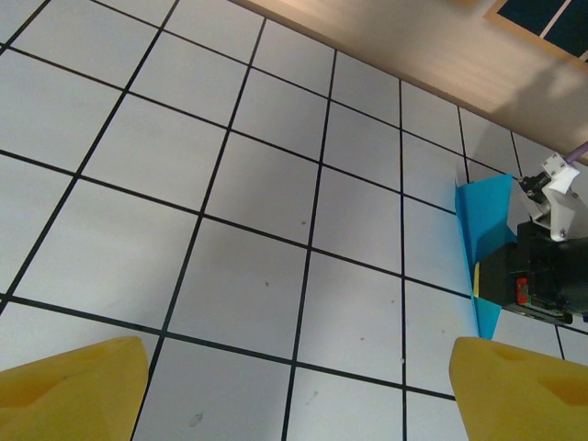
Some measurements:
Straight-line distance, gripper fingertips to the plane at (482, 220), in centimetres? Roughly 34.7 cm.
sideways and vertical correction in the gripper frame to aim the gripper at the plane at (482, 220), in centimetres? 19.6 cm to the right / 9.4 cm down.
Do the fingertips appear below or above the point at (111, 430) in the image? Above.
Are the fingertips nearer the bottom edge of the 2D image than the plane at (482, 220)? Yes.
